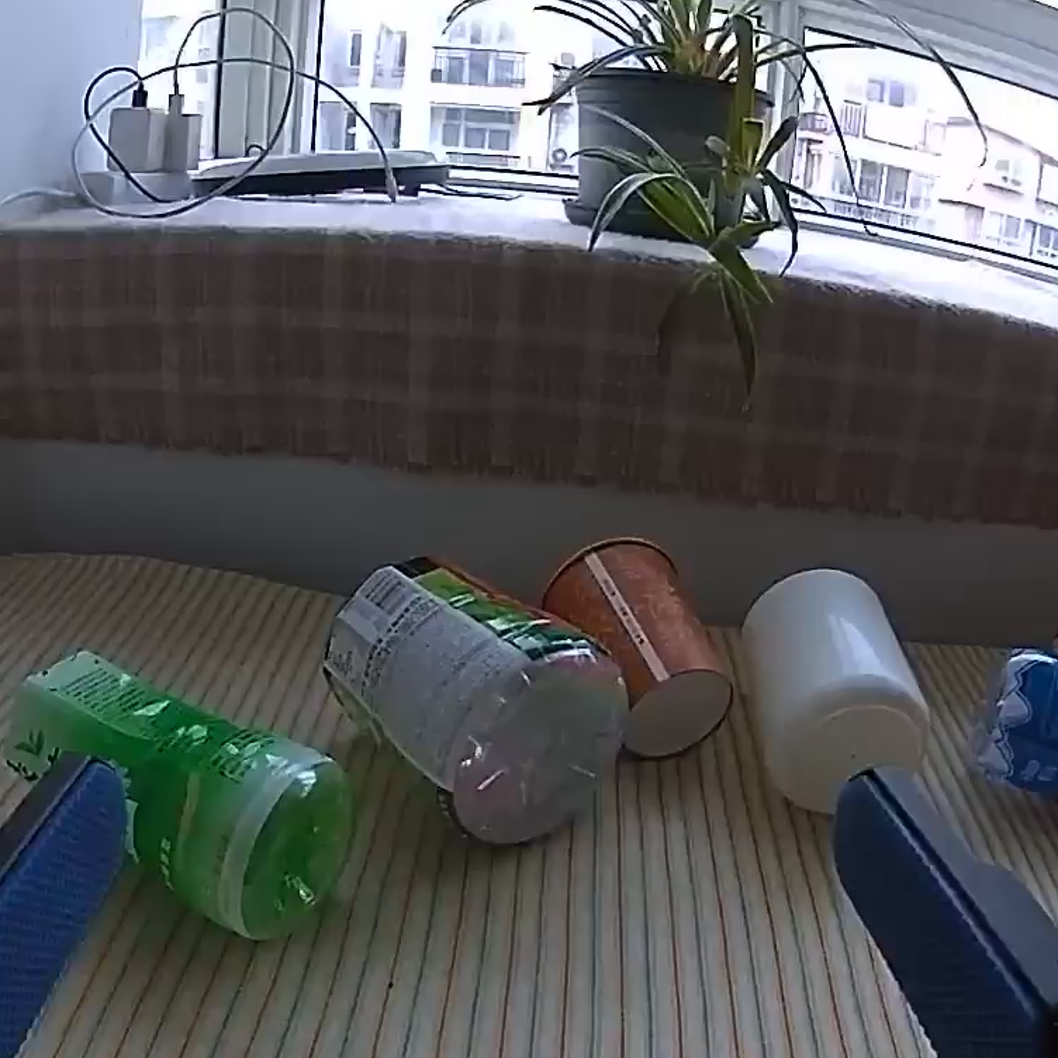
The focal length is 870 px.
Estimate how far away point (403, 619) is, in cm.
31.3
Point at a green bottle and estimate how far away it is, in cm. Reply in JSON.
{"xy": [238, 816], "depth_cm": 22.9}
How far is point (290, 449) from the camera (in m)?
0.478
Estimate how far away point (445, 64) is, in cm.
108.1
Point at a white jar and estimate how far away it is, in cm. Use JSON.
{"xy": [839, 702], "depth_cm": 29.9}
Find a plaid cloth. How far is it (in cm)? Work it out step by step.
Location: (425, 334)
Opposite edges: (606, 486), (628, 245)
Size in pixels = sqrt((628 - 606)^2 + (486 - 245)^2) = 242 px
Actual size ≈ 13.2 cm
Depth = focal length * actual size / size in pixels = 870 * 13.2 / 242 = 47.5 cm
